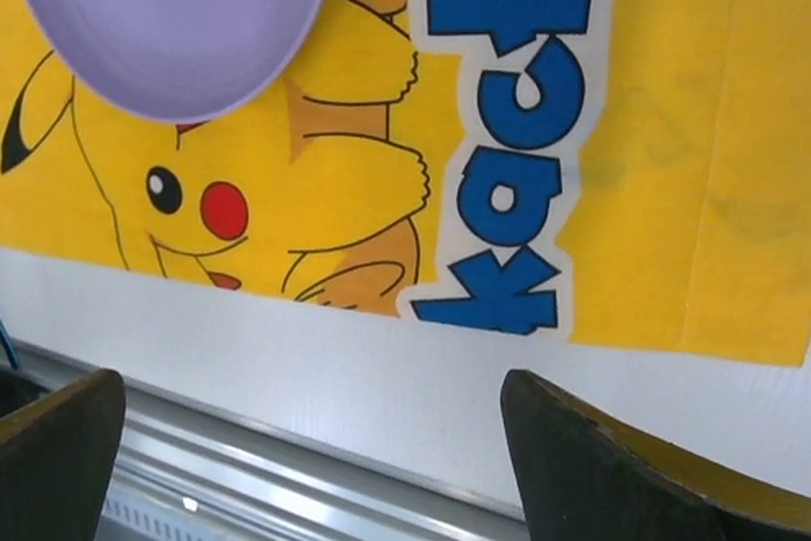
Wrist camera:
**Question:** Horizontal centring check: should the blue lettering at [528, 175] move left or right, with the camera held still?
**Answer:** Left

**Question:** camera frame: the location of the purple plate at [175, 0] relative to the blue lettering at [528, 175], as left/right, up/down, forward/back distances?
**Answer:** 16.7 centimeters to the left, then 9.8 centimeters up, then 4.5 centimeters forward

